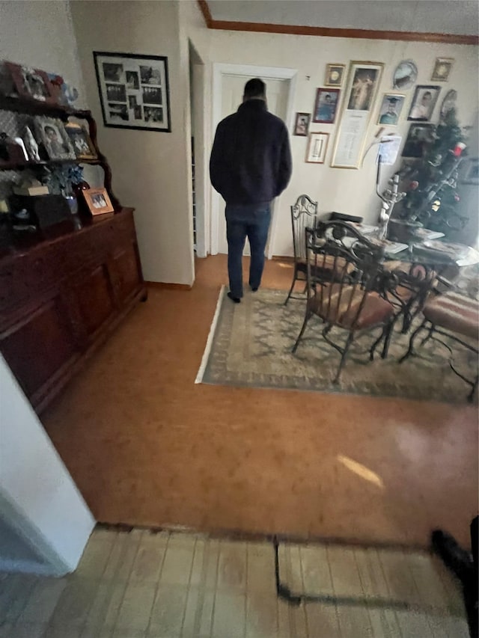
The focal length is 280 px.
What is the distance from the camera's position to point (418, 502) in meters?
1.16

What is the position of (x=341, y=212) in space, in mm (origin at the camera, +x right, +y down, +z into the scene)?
(1130, -1184, 3094)

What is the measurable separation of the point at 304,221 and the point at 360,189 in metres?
0.74

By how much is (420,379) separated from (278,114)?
2.65m

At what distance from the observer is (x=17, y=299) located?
44.7 inches

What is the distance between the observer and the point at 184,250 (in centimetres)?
238

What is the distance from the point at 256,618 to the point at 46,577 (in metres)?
0.69

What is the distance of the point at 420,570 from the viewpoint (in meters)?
0.97

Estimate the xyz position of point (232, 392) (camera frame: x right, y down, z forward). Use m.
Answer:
(-0.04, 0.42, 1.60)

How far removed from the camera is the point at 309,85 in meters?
2.54

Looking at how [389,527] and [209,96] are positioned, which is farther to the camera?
[209,96]

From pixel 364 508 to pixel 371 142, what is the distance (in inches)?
122

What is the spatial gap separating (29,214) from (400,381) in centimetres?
227

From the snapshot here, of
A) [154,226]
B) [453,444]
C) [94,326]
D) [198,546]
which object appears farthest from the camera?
[154,226]

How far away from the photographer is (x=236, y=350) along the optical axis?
1.90m

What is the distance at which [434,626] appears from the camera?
0.85 metres

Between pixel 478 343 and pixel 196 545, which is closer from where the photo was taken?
pixel 196 545

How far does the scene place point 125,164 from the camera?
209 cm

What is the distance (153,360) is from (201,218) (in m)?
1.83

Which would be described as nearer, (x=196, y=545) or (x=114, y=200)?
(x=196, y=545)

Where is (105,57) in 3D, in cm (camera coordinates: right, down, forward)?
(-85, -166, 177)

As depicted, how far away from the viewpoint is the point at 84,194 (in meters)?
1.72

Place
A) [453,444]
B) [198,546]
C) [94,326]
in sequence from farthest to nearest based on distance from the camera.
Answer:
[94,326] → [453,444] → [198,546]
